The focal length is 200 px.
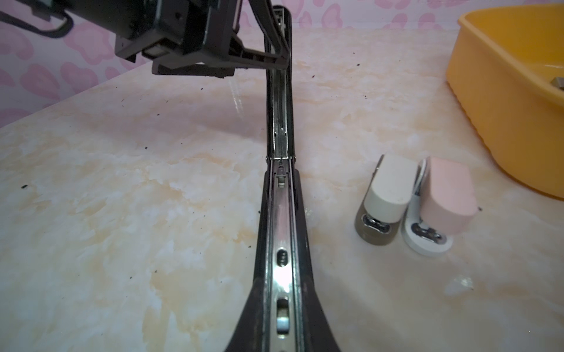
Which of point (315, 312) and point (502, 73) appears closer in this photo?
point (315, 312)

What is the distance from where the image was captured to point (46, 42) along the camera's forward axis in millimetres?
400

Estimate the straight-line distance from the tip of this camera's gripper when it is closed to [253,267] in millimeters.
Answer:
44

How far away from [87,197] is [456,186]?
0.305m

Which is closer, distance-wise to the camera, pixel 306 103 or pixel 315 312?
pixel 315 312

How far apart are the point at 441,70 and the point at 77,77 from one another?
0.721 metres

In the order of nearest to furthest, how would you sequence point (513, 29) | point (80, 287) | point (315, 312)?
point (315, 312) → point (80, 287) → point (513, 29)

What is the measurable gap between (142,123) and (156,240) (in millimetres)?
201

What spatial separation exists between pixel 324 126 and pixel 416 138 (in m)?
0.094

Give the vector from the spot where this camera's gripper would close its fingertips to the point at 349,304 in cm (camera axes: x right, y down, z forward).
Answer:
(4.1, 2.0, 2.0)

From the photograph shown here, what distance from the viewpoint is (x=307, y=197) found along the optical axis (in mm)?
168

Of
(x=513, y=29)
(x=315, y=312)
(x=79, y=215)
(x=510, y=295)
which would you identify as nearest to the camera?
(x=315, y=312)

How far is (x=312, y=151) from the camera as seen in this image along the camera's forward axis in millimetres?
205

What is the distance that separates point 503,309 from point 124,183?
30.4 centimetres

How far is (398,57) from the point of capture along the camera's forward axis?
13.31 inches

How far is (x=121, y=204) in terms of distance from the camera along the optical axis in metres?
0.185

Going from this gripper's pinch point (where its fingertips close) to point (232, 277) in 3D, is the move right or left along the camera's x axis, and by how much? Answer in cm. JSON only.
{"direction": "left", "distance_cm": 3.1}

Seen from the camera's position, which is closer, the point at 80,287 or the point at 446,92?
the point at 80,287

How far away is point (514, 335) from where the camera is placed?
0.099 m

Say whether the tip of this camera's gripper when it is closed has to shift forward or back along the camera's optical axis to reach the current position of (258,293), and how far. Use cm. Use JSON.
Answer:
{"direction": "back", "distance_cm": 2.2}

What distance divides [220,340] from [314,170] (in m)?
0.136

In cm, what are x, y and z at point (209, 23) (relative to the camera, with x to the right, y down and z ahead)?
(-3.6, -7.2, 10.0)

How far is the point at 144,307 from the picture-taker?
0.125m

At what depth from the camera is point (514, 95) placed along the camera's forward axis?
0.467 ft

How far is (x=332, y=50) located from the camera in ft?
1.294

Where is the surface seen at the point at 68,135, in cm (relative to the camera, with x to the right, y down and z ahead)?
(-30.4, -5.5, 28.4)

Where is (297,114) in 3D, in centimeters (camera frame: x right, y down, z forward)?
(2.2, -7.4, 25.4)
